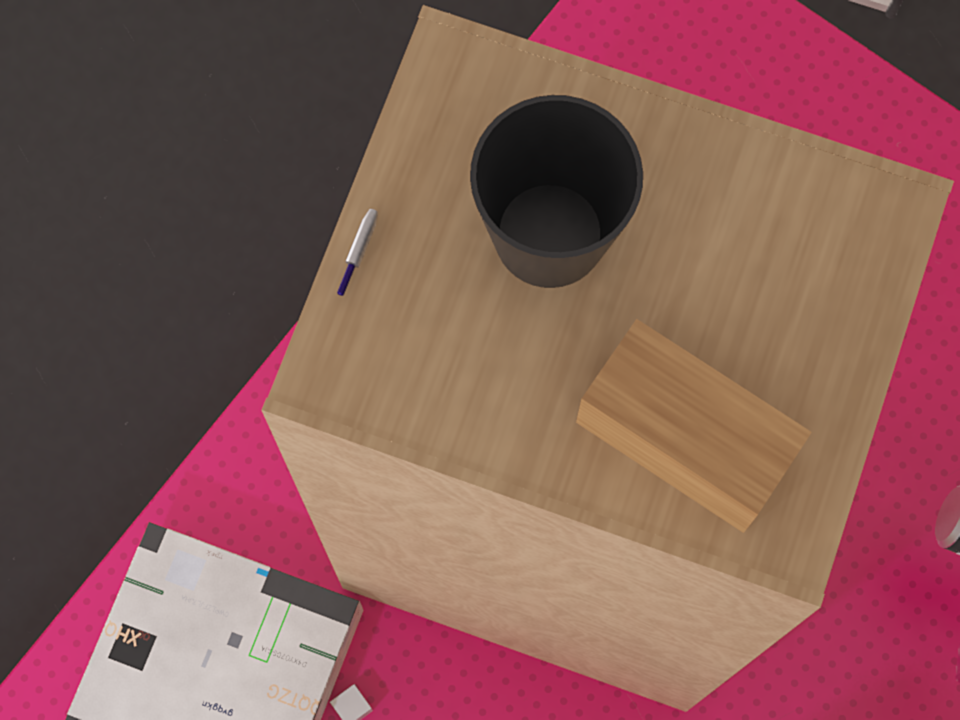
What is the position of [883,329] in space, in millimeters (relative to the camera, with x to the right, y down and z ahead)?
(213, -16, 1022)

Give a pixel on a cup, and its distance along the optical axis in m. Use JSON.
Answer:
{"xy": [555, 186], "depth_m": 1.037}

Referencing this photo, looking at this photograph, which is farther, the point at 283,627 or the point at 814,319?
the point at 283,627

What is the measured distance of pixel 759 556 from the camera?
990 mm

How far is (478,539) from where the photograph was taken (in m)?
1.155

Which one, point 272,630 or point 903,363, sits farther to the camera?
point 903,363

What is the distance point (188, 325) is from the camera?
238.6 cm

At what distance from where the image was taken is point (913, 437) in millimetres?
1667

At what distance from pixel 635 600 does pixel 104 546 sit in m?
1.274

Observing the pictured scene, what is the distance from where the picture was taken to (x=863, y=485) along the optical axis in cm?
165.6

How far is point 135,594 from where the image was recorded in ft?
5.155

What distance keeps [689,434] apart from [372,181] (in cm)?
22.7

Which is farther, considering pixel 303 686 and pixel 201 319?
pixel 201 319

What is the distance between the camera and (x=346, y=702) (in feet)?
5.196

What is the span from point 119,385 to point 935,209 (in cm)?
149.8

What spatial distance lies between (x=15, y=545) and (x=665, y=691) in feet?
3.464

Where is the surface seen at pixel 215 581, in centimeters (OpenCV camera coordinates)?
(-21.5, 18.0, 157.4)

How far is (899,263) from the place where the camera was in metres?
1.031
